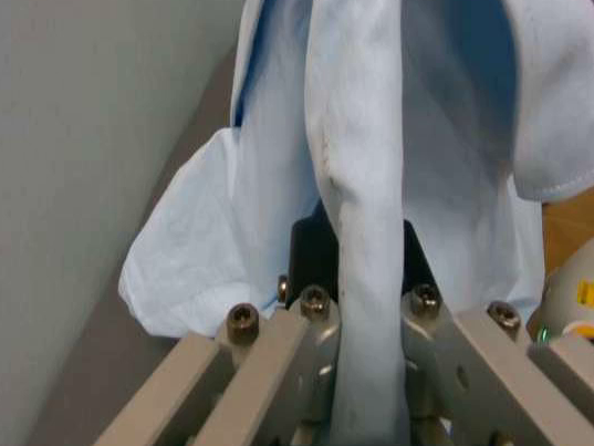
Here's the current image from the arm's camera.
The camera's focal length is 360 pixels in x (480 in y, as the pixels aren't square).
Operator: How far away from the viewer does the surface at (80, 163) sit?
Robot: It's about 53.7 cm away.
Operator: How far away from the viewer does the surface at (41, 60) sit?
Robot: It's about 47.8 cm away.
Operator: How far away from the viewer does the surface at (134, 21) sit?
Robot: It's about 59.8 cm away.
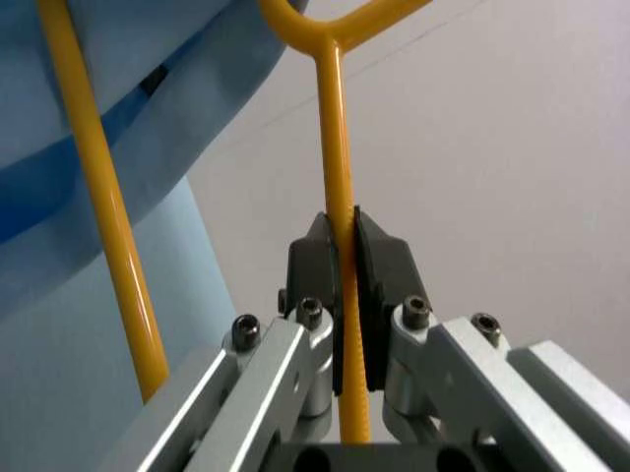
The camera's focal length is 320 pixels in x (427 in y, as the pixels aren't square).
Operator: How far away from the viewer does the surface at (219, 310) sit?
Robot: It's about 49.2 cm away.
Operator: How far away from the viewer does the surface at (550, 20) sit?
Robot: It's about 68.9 cm away.
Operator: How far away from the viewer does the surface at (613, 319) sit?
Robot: It's about 64.8 cm away.
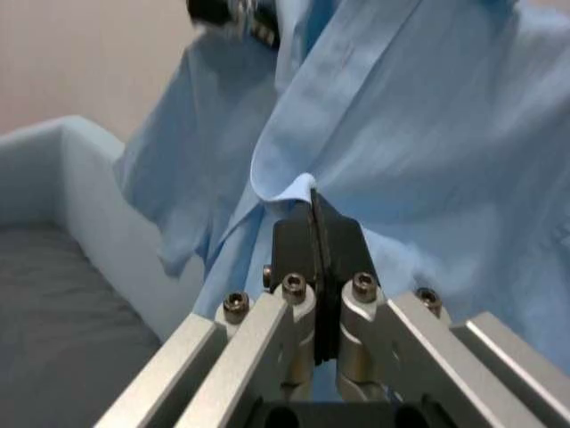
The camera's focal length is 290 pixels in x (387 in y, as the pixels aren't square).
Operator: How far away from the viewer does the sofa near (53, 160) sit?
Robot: It's about 118.9 cm away.
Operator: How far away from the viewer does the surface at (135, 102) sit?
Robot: It's about 105.2 cm away.
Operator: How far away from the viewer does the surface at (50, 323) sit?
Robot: It's about 87.7 cm away.
